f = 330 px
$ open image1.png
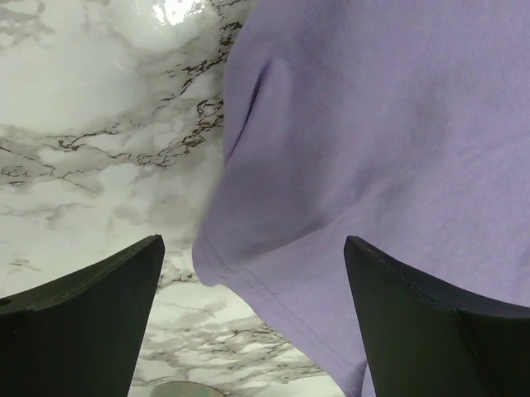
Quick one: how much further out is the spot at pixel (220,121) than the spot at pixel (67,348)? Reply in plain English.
About 67 millimetres further away.

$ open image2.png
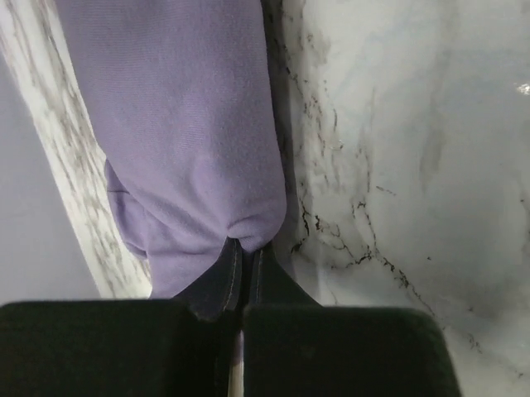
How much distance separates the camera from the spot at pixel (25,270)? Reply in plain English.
It's roughly 498 millimetres from the lens.

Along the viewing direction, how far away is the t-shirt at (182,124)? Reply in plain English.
128 millimetres, roughly.

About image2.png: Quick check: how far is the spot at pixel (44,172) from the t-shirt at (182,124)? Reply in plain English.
483 millimetres

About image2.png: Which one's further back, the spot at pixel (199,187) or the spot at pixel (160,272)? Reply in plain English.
Probably the spot at pixel (160,272).

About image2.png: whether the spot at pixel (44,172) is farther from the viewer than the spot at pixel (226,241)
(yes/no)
yes

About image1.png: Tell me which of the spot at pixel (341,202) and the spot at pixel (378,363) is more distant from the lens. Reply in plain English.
That would be the spot at pixel (341,202).

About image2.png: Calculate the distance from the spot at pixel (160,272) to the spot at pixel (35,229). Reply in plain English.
About 441 millimetres apart.

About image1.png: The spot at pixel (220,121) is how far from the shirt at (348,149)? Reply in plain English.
They're about 59 millimetres apart.

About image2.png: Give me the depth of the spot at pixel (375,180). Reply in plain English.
It's about 111 millimetres away.

